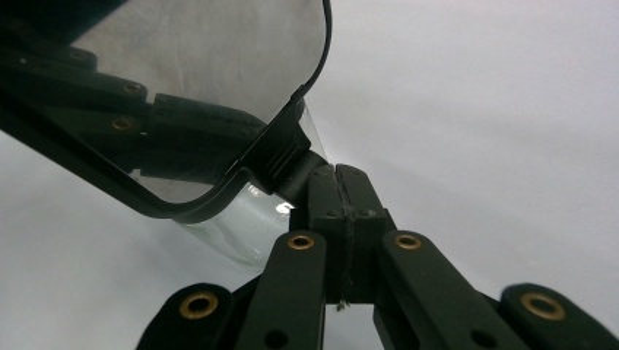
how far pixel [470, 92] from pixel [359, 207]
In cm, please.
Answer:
15.4cm.
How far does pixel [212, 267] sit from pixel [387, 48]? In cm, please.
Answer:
19.5cm.
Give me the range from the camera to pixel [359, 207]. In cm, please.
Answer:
8.2cm.
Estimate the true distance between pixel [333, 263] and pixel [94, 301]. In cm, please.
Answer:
18.1cm.
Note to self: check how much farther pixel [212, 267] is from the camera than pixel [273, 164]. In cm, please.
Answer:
8.2cm.
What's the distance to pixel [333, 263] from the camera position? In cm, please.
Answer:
8.0cm.
